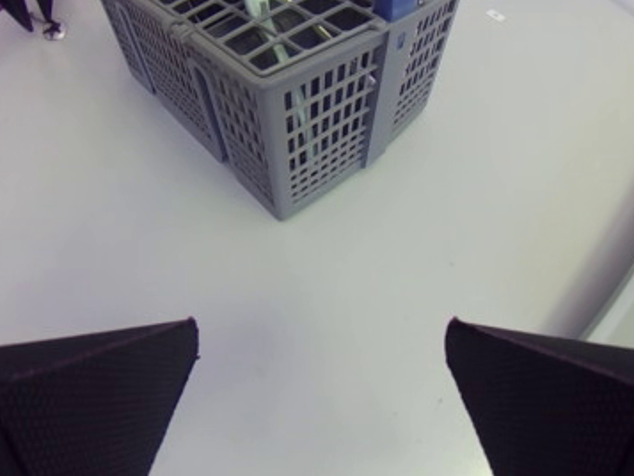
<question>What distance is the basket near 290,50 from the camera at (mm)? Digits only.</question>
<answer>143</answer>
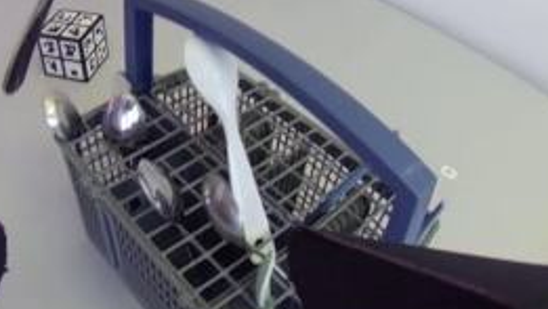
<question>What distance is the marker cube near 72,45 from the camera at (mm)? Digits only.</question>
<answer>481</answer>
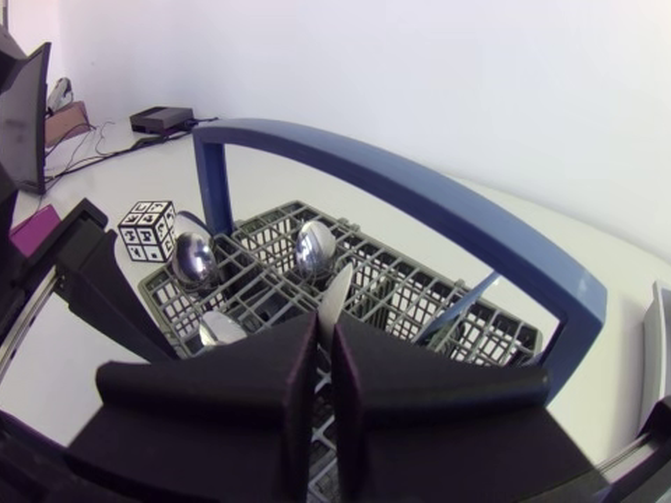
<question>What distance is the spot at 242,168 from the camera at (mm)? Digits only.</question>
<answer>591</answer>
